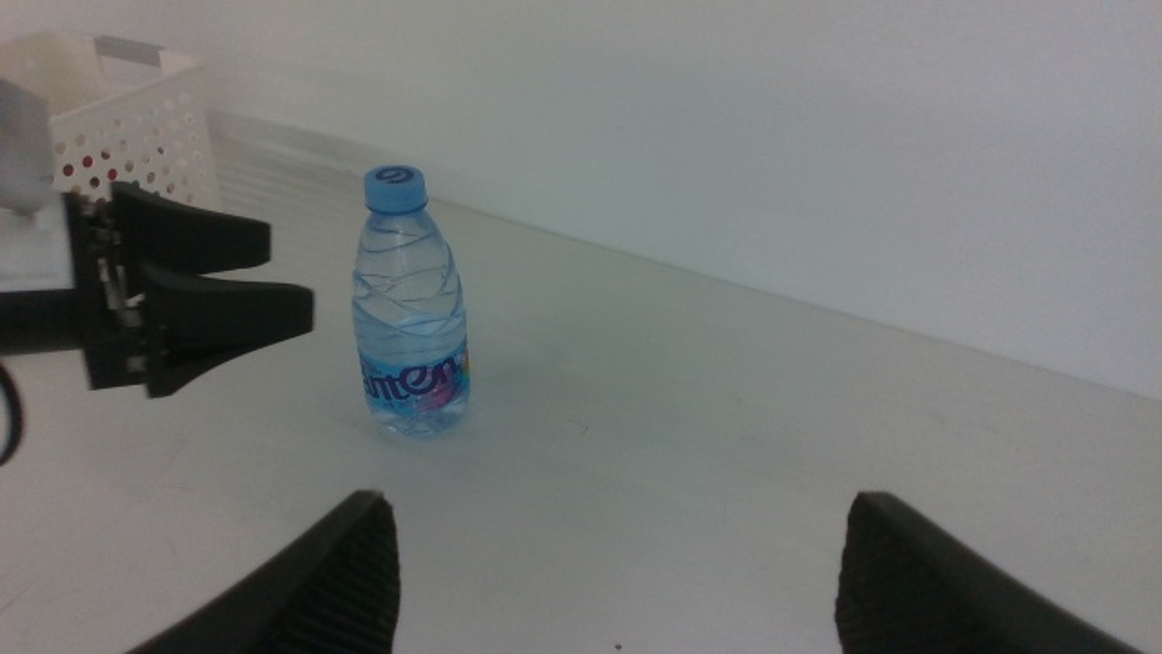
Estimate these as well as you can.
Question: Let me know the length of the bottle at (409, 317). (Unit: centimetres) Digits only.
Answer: 16.3

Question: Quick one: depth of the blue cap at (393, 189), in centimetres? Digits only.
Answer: 42.4

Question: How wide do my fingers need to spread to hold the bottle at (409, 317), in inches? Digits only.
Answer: 2.4

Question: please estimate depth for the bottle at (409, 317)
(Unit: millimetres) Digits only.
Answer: 454

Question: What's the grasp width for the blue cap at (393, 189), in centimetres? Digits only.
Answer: 3.0

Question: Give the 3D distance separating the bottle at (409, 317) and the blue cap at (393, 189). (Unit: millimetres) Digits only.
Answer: 72

